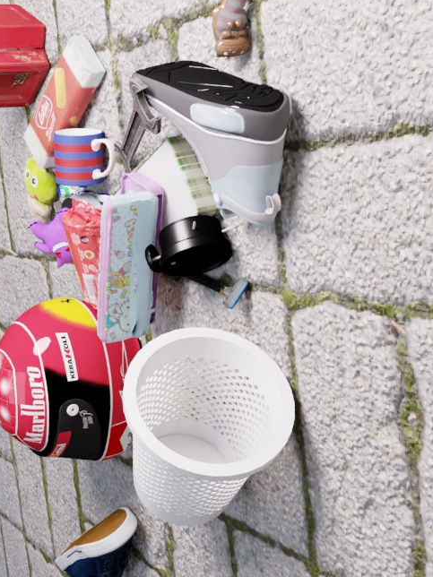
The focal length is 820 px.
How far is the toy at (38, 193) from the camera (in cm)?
144.0
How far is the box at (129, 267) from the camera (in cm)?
107.8
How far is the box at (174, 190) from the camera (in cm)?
109.4
